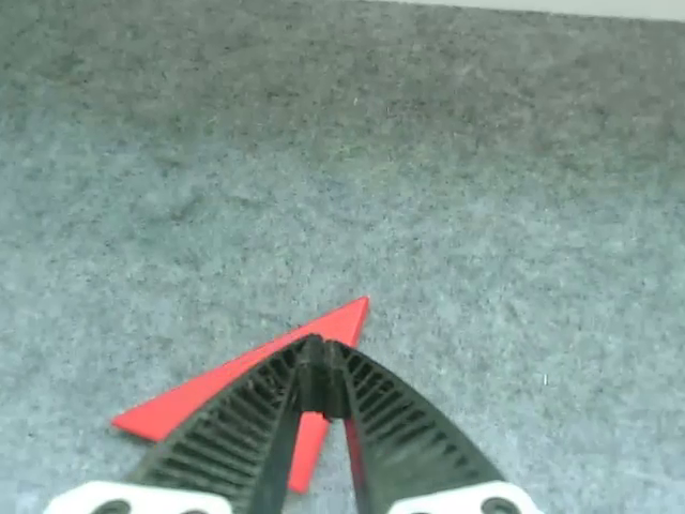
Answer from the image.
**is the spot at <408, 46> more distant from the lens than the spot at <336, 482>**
yes

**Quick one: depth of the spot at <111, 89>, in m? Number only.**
0.24

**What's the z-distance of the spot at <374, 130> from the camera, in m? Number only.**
0.23

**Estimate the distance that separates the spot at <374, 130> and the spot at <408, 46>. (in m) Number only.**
0.06

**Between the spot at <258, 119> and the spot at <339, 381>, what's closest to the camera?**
spot at <339, 381>

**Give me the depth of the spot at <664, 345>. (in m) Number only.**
0.18

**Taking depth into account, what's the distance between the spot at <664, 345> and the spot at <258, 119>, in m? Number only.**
0.19

